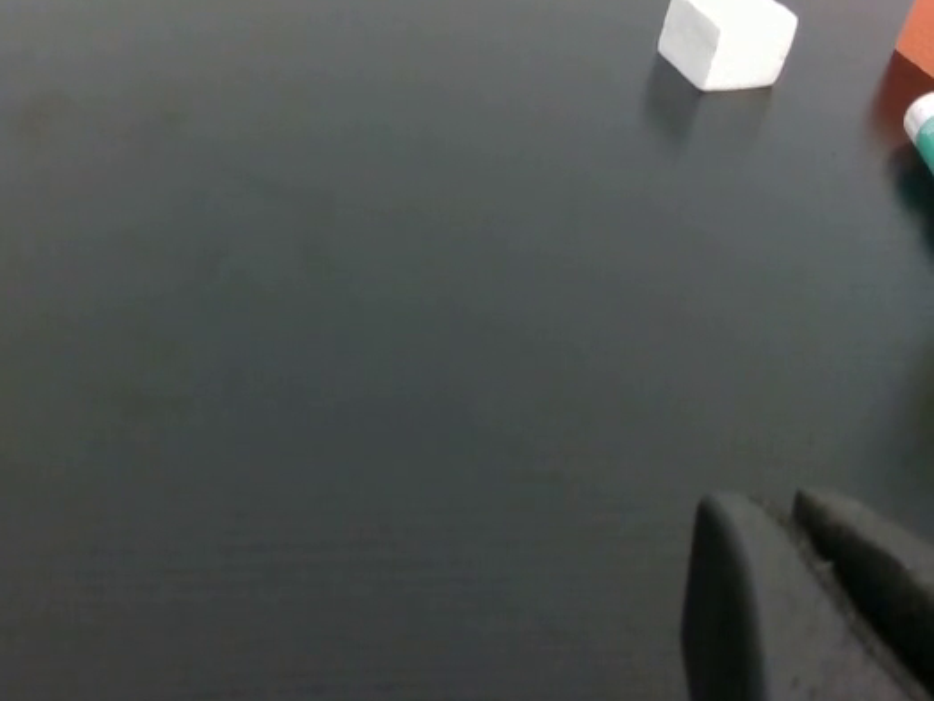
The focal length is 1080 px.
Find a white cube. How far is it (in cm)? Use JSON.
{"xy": [729, 34], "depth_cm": 39.9}
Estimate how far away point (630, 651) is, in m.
0.218
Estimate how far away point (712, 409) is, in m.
0.276
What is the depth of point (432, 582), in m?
0.227
